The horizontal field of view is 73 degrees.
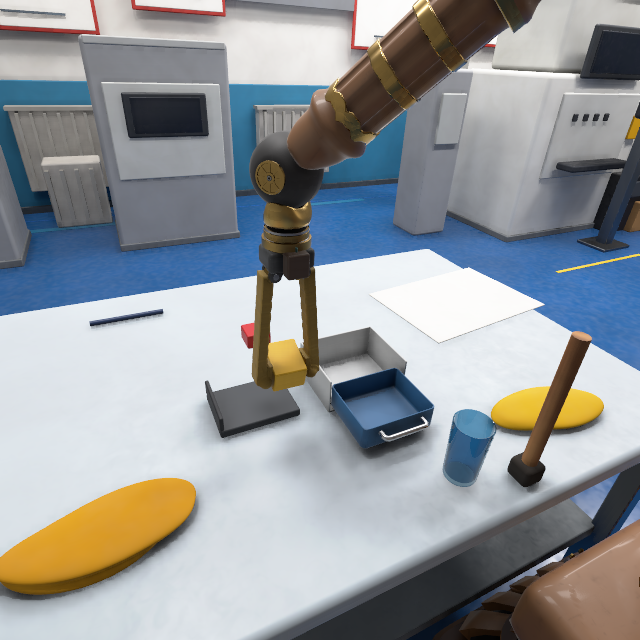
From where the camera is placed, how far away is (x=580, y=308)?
2.938 meters

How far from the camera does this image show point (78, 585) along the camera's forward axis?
572mm

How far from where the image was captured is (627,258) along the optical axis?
375.6 cm

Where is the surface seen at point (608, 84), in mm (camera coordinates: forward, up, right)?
(3591, 1947, 2386)

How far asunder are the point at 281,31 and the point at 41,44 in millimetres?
2158

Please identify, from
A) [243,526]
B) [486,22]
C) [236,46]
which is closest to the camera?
[486,22]

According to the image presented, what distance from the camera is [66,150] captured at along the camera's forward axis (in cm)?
391.7

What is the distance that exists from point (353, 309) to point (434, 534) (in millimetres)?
689

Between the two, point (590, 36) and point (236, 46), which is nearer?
point (590, 36)

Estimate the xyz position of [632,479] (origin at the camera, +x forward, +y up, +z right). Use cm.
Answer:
(104.4, -38.3, 75.1)

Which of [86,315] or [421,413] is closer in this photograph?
[421,413]

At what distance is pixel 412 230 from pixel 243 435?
3.485m

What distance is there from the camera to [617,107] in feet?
12.261

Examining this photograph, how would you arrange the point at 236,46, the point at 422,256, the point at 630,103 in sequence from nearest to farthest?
1. the point at 422,256
2. the point at 630,103
3. the point at 236,46

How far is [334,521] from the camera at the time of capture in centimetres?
67.4

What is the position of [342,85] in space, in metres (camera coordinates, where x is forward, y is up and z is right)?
(0.465, 0.251, 0.024)

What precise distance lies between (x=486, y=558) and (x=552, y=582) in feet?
1.471

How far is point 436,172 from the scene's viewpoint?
376.5 cm

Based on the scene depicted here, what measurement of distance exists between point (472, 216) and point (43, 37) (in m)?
4.102

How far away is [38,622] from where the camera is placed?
1.773 feet

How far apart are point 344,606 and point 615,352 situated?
2.540 metres

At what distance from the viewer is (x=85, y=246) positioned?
351.8 cm

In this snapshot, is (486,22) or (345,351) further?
(345,351)
